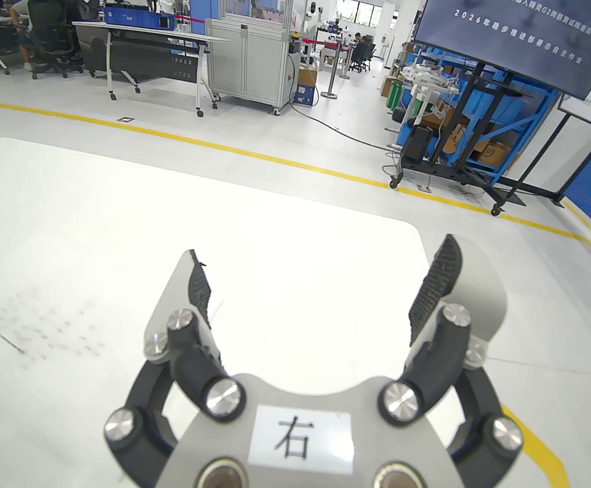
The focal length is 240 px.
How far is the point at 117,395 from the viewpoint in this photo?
0.800ft

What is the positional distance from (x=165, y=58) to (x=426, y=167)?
2952mm

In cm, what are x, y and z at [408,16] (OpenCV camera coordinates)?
(257.1, -517.4, 484.1)

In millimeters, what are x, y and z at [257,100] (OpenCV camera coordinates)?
(-459, -1812, 2909)

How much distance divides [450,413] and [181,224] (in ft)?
1.599

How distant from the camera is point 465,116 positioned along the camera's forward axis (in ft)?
7.344

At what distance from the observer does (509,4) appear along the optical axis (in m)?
1.285

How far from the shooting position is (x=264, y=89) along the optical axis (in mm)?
2807

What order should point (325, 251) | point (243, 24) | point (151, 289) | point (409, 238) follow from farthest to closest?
point (243, 24), point (409, 238), point (325, 251), point (151, 289)

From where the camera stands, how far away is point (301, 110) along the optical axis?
11.327ft

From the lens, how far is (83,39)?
2.731 metres

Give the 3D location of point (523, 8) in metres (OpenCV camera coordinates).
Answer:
(1.520, -1.575, 1.279)

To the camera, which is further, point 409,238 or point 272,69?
point 272,69

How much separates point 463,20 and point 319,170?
56.77 inches

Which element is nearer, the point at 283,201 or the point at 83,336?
the point at 83,336

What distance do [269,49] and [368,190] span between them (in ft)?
6.573

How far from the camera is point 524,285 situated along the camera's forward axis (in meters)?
1.403

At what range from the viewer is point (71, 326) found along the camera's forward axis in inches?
11.24

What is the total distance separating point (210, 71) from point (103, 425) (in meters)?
3.511

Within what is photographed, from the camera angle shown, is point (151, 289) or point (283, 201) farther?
point (283, 201)

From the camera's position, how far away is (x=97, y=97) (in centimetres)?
294.6

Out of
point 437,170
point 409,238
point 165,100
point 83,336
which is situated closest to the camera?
point 83,336

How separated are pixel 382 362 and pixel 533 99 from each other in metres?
3.168
